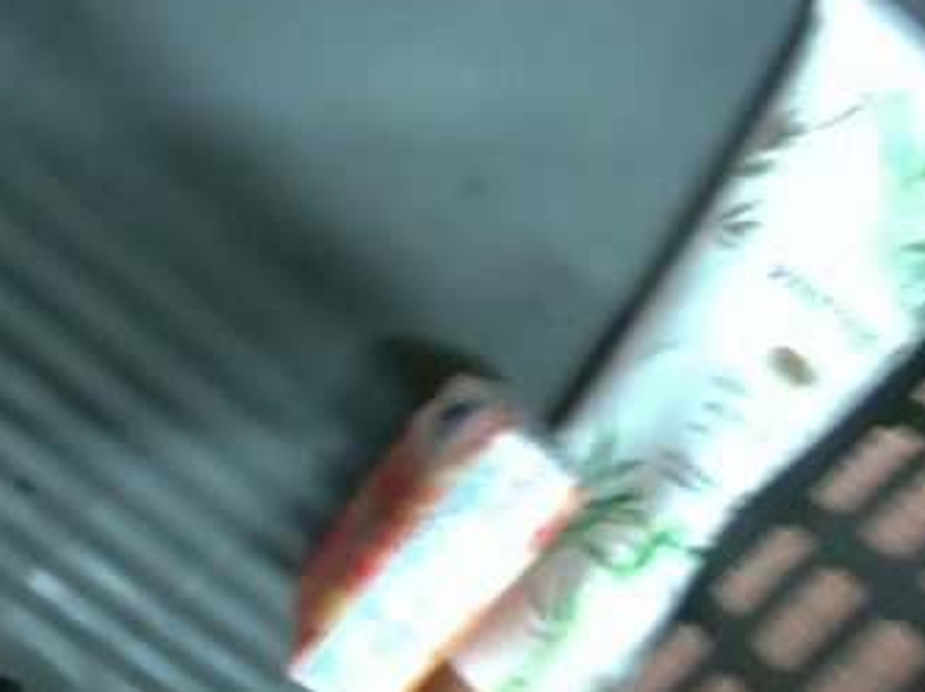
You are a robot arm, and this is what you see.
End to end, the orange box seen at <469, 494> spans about 3 in.
